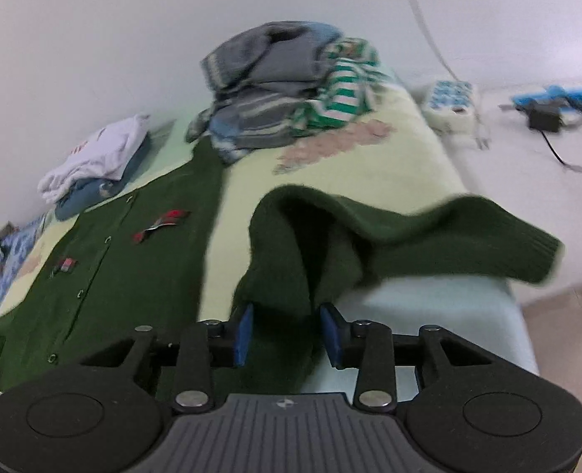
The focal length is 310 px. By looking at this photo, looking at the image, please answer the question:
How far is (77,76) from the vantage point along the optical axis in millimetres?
541

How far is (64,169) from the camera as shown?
487 mm

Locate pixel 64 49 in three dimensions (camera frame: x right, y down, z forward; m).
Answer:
(-0.531, -0.437, 0.483)

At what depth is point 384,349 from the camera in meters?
0.078

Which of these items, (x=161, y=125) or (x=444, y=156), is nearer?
(x=444, y=156)

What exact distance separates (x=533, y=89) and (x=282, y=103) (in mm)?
597

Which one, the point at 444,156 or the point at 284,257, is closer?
the point at 284,257

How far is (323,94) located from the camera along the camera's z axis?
333 mm

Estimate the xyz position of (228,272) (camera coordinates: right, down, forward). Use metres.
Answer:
(-0.049, 0.029, 0.241)

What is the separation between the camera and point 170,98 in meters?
0.605

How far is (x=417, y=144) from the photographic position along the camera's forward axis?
26.7cm

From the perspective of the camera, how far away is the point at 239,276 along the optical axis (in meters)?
0.235

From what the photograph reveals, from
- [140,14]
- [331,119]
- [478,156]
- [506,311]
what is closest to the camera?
[506,311]

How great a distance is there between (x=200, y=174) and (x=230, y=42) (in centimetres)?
21.4

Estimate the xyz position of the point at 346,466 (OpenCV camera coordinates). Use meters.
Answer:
(0.009, 0.037, 0.039)

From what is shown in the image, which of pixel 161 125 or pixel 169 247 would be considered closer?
pixel 169 247

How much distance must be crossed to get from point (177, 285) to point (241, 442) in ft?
0.716

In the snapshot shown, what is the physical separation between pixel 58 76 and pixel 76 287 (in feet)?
1.953

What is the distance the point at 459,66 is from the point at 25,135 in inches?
45.36

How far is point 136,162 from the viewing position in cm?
54.2

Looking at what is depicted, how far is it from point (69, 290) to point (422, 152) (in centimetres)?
42.2

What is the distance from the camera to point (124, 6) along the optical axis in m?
0.443

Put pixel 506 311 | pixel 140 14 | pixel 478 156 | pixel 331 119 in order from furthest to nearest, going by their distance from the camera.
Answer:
pixel 140 14 > pixel 478 156 > pixel 331 119 > pixel 506 311
